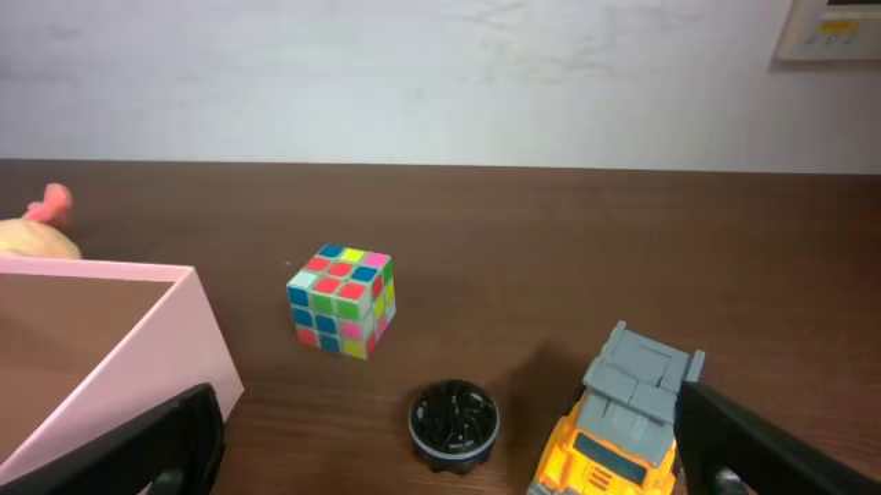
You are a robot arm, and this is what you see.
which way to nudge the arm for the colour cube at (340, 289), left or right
Left
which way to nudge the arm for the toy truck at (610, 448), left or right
Right
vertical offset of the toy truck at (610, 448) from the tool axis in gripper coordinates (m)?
0.093 m down
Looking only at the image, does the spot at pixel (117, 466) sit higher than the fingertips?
Nope
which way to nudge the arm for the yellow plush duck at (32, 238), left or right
Left
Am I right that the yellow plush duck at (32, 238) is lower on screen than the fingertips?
Nope
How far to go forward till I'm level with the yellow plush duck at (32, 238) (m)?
0.268 m
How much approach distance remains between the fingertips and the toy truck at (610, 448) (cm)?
7.1 cm
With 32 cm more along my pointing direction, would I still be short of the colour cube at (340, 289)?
Nope
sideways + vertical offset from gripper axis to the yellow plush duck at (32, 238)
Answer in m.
0.344 m left; 0.078 m down
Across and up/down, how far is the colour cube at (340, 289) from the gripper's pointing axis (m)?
0.066 m left; 0.081 m down
